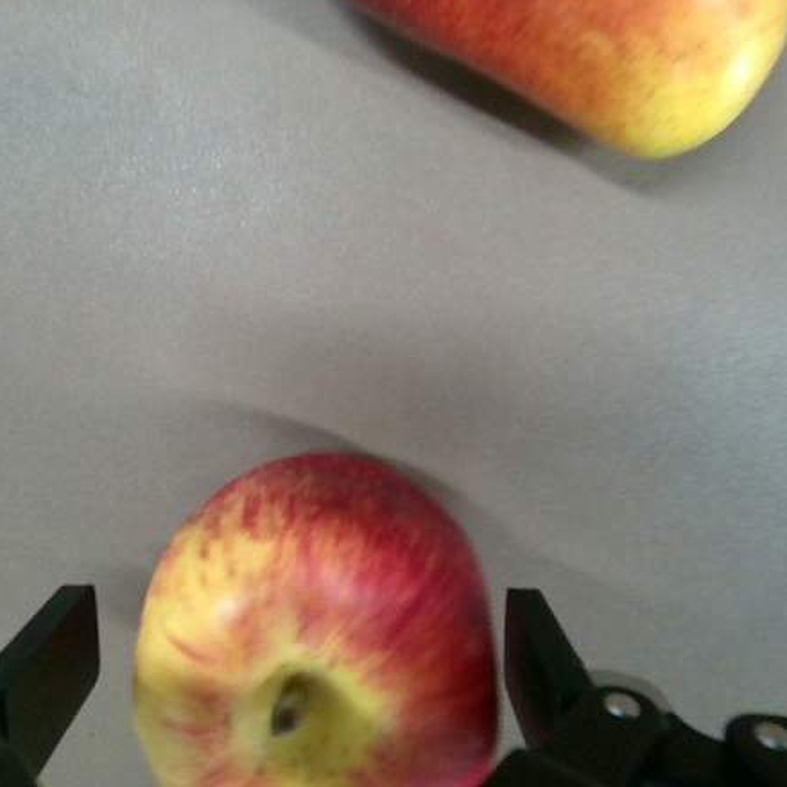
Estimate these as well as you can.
Estimate the distance between the fingertips and the apple located at (316,642). [cm] Round it. Just the number.
5
